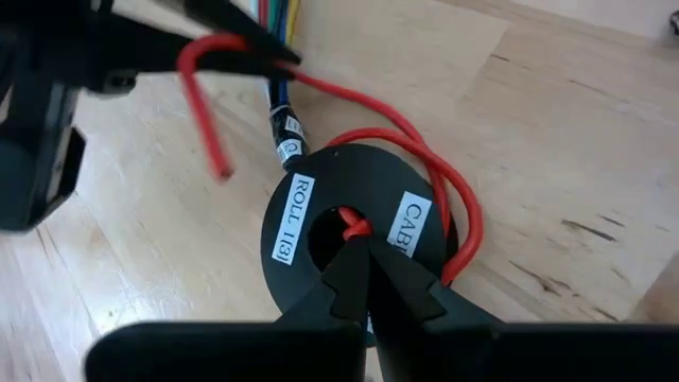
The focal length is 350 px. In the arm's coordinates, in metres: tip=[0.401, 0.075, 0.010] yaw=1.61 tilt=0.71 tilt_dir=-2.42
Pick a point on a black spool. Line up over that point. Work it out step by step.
Black spool: pixel (354, 228)
Going straight down, the gripper lands at: (391, 247)
Error right in the image ~ -0.004 m
Error up in the image ~ 0.006 m
Image right, in the arm's axes = (cos(yaw), sin(yaw)) = (cos(1.61), sin(1.61)) = (-0.039, 0.999)
Image up, in the arm's axes = (-sin(yaw), cos(yaw)) = (-0.999, -0.039)
Move = error right * image right + error up * image up = -0.004 * (-0.039, 0.999) + 0.006 * (-0.999, -0.039) = (-0.006, -0.004) m
Goal = tip + move = (0.401, 0.075) + (-0.006, -0.004) = (0.395, 0.071) m
Distance to move = sqrt((-0.006)**2 + (-0.004)**2) = 0.007 m
Already lined up (within 0.02 m)? 0.007 < 0.02, so yes
